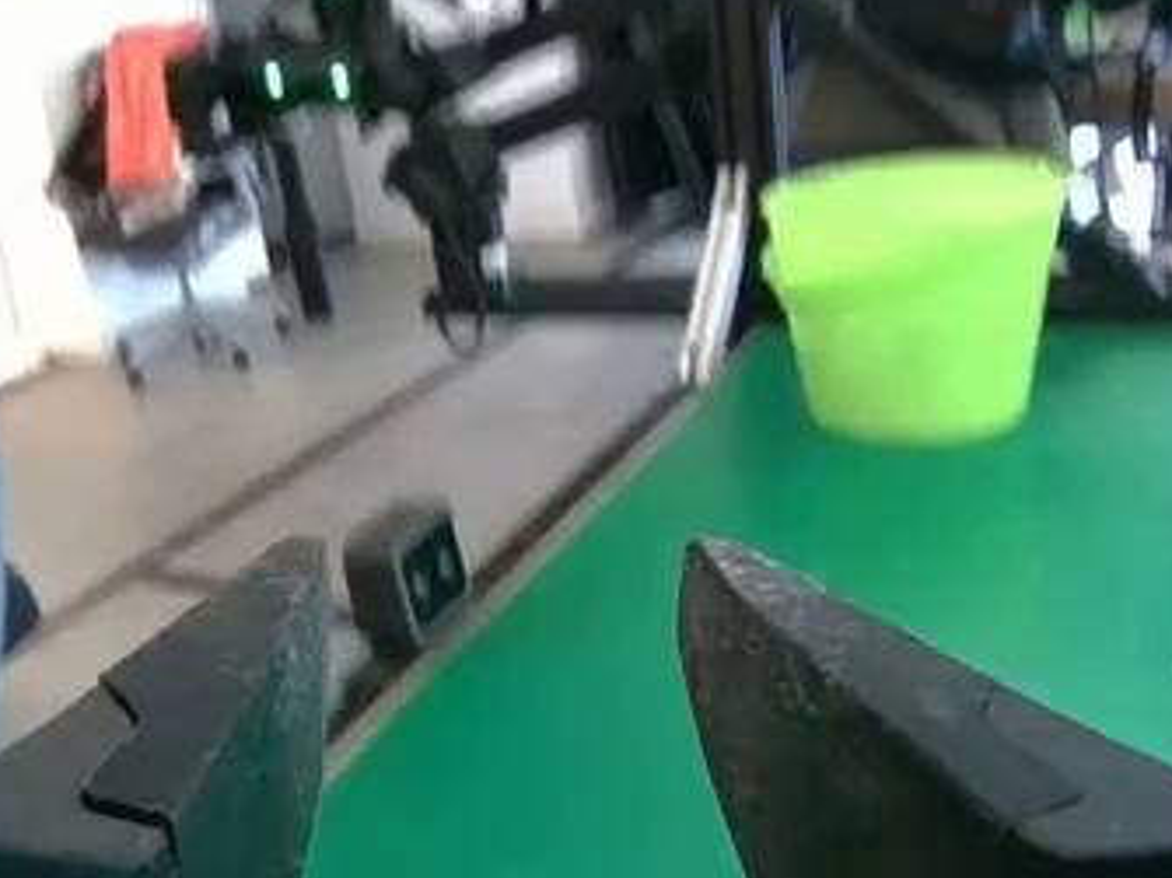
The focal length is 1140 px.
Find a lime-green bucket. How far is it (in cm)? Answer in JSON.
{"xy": [911, 236], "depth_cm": 51.6}
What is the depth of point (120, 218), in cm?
413.5
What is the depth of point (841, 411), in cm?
58.7
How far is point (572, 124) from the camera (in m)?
0.884
